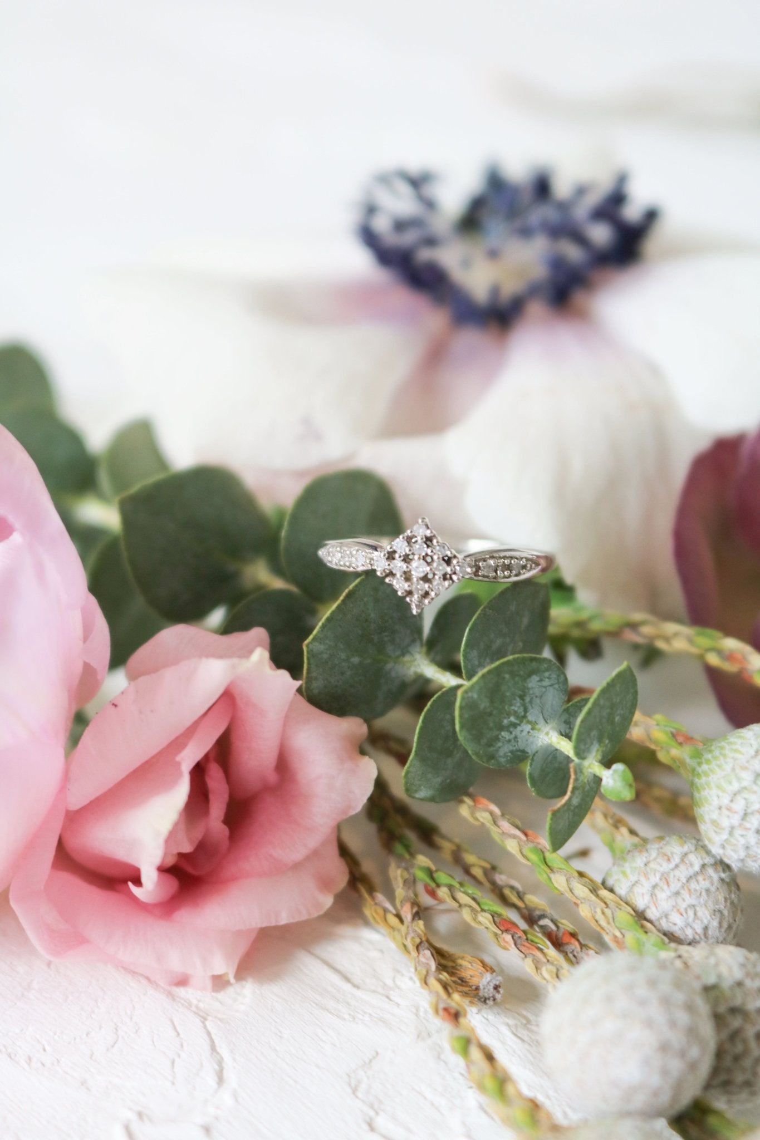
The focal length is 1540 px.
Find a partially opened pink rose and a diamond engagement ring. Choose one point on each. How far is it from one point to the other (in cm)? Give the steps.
Partially opened pink rose: at (195, 814), depth ≈ 12.6 cm
Diamond engagement ring: at (431, 562), depth ≈ 14.0 cm
Offset across the image ≈ 2.8 cm
Depth offset = 14.0 - 12.6 = 1.4 cm
Distance = √(offset across the image² + depth offset²) = √(2.8² + 1.4²) = 3.1 cm
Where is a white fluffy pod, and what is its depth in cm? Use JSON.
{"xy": [627, 1036], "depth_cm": 10.3}
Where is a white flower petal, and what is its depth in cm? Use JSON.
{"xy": [256, 364], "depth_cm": 17.0}
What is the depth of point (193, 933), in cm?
12.1
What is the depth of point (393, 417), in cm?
17.3
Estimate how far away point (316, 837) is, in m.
0.125
